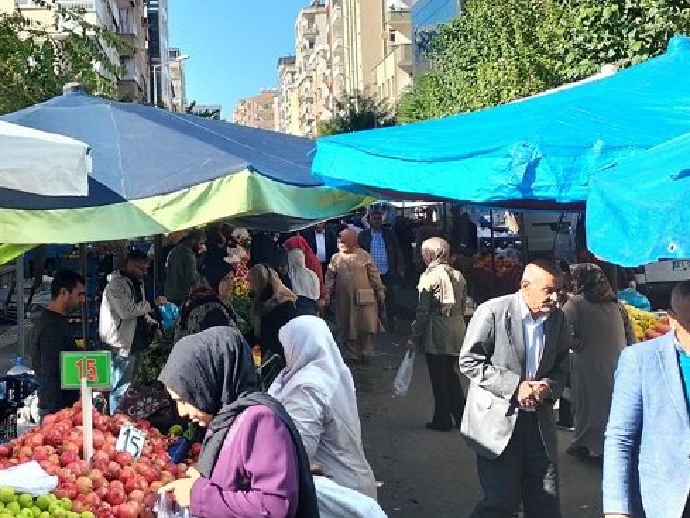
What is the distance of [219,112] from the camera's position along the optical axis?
218 feet

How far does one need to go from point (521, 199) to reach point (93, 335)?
4171mm

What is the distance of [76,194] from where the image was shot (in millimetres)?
4471

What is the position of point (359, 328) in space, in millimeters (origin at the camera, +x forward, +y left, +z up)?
(12988, -173, -916)

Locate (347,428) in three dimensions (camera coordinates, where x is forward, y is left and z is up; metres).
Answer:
(4.16, -0.01, -0.72)

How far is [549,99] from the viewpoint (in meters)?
6.52

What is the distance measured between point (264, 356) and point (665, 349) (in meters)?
5.68

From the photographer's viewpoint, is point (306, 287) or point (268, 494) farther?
point (306, 287)

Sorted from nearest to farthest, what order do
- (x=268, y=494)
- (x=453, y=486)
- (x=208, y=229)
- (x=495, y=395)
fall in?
(x=268, y=494)
(x=495, y=395)
(x=453, y=486)
(x=208, y=229)

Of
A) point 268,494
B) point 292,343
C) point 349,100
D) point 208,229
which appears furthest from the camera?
point 349,100

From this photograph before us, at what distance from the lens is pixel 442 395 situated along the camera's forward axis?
961cm

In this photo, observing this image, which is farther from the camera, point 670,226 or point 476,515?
point 476,515

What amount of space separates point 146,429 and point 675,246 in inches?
127

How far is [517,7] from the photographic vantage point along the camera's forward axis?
73.8ft

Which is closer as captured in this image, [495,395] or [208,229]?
[495,395]

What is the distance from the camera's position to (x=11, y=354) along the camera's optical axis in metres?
14.0

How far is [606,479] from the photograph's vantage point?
410 centimetres

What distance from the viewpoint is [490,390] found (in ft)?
17.9

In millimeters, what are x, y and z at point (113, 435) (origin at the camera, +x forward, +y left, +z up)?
(5232, 1267, -968)

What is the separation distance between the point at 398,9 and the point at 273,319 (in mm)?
65129

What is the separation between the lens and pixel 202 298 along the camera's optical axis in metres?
7.29

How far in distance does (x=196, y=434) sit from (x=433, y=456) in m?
3.33

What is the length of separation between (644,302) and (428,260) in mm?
2214
